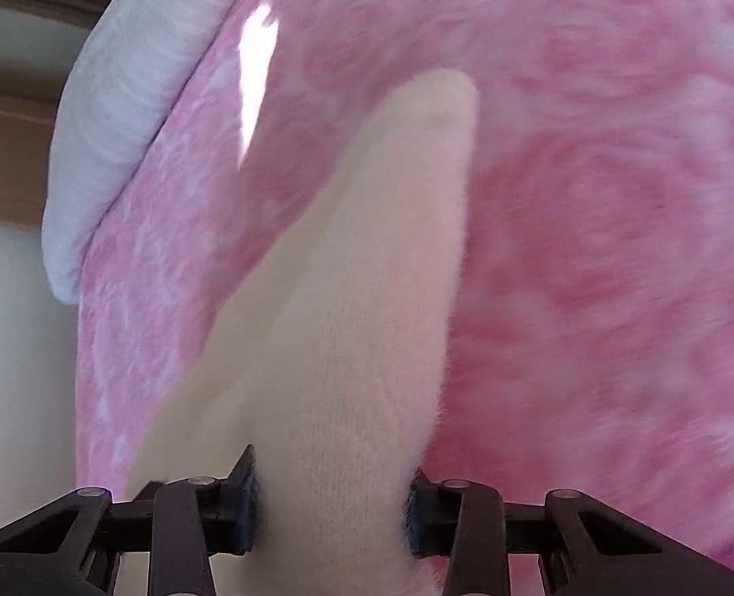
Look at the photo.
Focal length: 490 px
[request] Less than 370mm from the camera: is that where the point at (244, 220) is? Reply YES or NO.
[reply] NO
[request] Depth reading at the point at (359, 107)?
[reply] I'd estimate 369mm.
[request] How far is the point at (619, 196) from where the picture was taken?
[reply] Maybe 204mm.
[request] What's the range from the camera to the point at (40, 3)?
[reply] 2341mm, roughly.
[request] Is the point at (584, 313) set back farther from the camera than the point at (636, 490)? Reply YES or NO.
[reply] YES
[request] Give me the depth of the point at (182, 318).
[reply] 549mm or so.
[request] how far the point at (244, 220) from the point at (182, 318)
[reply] It comes to 152mm.
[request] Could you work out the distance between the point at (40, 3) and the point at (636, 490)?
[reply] They're about 3680mm apart.
